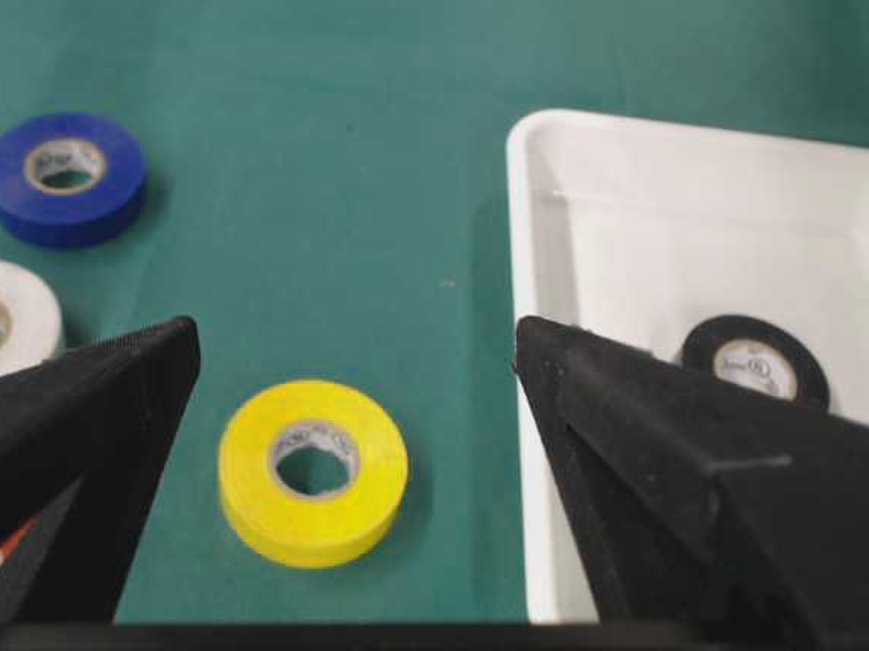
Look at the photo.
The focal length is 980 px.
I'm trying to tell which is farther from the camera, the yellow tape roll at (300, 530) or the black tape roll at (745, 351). The black tape roll
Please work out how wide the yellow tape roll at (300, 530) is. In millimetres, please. Approx. 72 millimetres
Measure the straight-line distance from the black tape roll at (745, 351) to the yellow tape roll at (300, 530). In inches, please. Approx. 8.5 inches
